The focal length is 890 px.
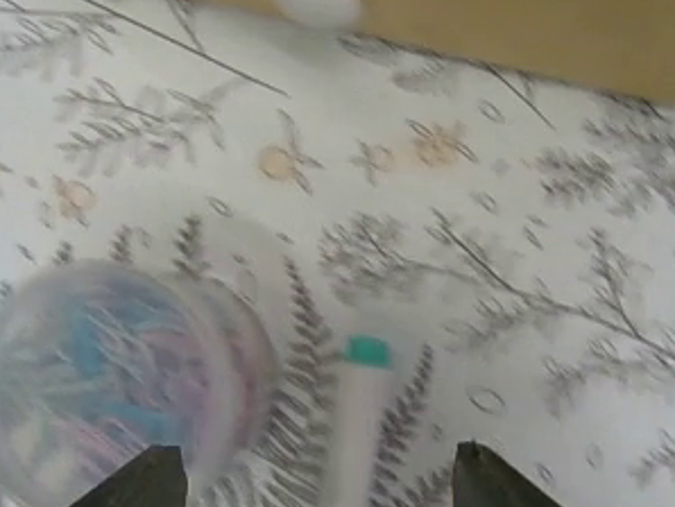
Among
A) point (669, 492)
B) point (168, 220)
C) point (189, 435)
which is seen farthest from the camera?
point (168, 220)

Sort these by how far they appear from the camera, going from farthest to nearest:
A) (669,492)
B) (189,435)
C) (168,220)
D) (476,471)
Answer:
1. (168,220)
2. (669,492)
3. (189,435)
4. (476,471)

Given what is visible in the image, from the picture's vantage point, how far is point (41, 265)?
24.8cm

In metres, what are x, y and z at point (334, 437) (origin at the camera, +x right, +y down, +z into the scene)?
(-0.001, 0.048, 0.230)

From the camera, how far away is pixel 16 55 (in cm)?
25.5

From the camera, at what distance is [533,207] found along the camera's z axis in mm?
231

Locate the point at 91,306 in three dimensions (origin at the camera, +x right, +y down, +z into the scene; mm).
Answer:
(-54, 12, 195)

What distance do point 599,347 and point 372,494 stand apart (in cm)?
7.0

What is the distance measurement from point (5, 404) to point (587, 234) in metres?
0.15

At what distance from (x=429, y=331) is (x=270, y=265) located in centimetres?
4.6

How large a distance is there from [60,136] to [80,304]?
0.07 meters

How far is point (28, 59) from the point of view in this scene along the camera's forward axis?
0.25 m

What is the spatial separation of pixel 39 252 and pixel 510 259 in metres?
0.13

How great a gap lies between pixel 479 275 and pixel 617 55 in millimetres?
63

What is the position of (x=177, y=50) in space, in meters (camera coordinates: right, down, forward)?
(-0.043, -0.055, 0.248)

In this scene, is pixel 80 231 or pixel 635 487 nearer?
pixel 635 487

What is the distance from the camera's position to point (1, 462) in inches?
7.48

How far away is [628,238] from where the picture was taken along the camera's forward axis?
0.23 metres

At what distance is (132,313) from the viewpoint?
0.634 ft

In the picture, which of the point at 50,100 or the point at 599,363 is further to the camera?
the point at 50,100

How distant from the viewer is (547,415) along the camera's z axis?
0.739 ft

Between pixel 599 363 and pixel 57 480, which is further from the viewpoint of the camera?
pixel 599 363

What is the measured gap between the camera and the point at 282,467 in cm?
23.3
